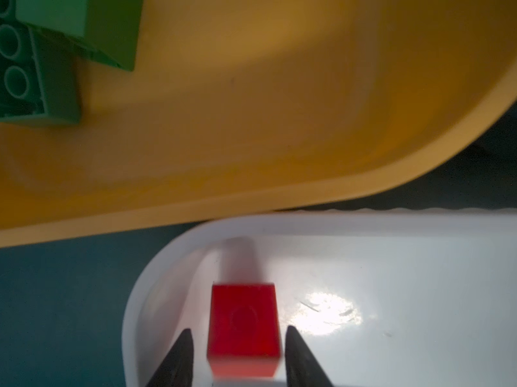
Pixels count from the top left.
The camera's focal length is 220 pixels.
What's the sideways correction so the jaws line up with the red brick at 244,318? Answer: Right: 0.4 cm
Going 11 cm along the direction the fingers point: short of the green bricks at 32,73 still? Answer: No
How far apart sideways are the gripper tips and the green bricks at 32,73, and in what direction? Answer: Left: 9.6 cm
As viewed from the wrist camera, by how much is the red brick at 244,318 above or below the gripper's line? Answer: Up: 0.6 cm
